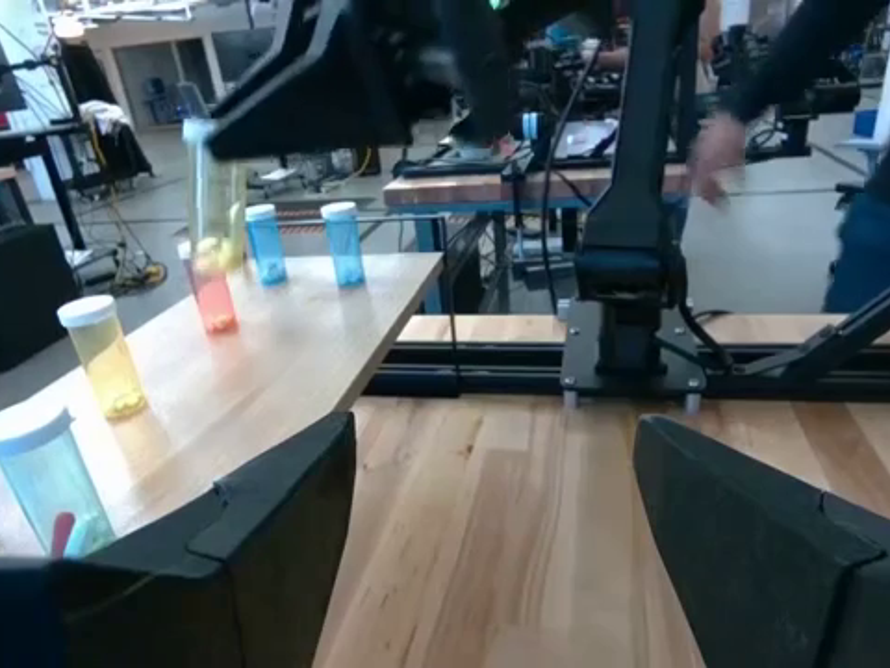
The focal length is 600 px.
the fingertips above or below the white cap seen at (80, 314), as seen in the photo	Below.
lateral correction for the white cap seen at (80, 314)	Left.
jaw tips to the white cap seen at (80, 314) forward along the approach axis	181 mm.
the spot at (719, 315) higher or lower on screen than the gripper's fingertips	Higher.
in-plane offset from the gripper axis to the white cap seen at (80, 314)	193 mm to the left, 33 mm down.
